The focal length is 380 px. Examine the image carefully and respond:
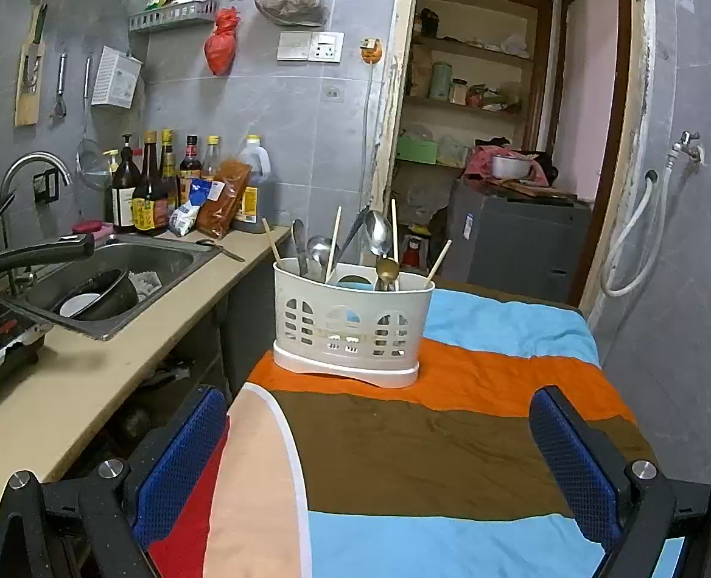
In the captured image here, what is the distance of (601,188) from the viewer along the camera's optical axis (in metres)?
0.966

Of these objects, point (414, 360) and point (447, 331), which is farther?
point (447, 331)

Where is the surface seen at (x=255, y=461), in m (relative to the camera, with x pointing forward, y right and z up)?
(0.317, -0.095, -0.162)

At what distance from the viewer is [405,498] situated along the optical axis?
294 millimetres

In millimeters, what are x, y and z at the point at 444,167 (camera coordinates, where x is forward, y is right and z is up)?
(2093, 524, 718)

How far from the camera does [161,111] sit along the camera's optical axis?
925 millimetres

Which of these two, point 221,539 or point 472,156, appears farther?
point 472,156

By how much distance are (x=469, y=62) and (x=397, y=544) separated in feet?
7.809

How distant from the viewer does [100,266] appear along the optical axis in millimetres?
762

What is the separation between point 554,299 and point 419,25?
170.5cm

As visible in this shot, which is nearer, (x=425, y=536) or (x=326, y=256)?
(x=425, y=536)

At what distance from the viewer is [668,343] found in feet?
2.383

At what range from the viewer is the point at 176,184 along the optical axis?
92.6 centimetres

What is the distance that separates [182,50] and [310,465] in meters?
1.112

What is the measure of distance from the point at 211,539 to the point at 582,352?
611 mm

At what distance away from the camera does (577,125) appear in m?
1.444

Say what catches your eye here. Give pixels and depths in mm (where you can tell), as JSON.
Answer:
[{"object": "sink", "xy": [129, 275]}, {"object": "white utensil holder", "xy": [352, 324], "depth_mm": 414}, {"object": "bench", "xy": [433, 458], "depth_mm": 340}, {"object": "counter", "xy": [86, 385], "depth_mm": 357}]

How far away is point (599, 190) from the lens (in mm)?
971
